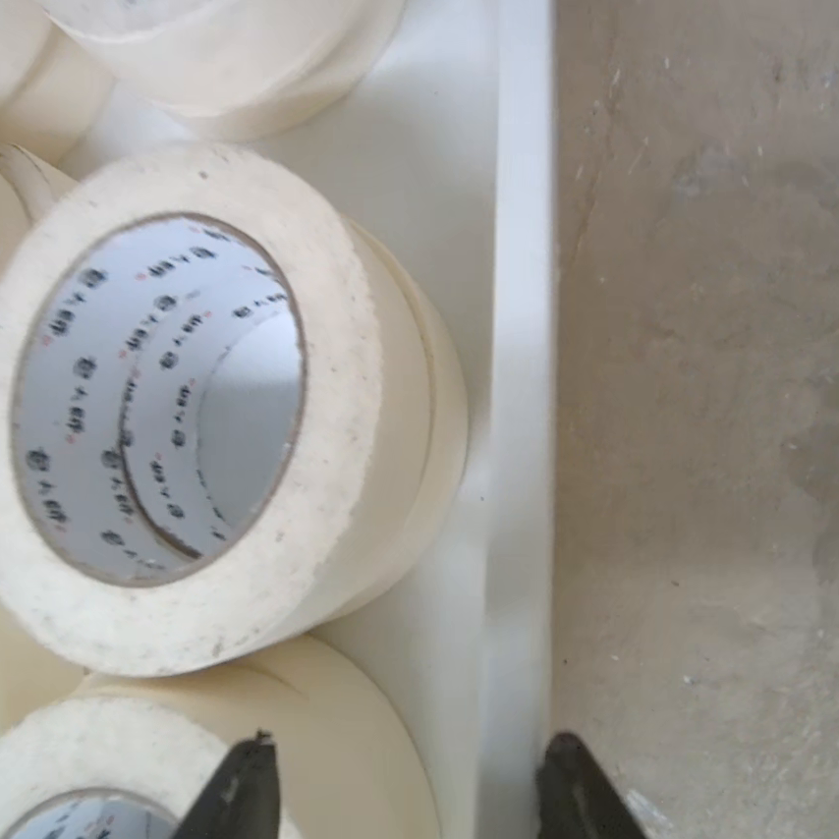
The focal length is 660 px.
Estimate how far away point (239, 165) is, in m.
0.155
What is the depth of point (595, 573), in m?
0.187
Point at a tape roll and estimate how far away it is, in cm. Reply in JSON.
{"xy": [217, 420], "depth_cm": 23.1}
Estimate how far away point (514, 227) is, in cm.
11.3
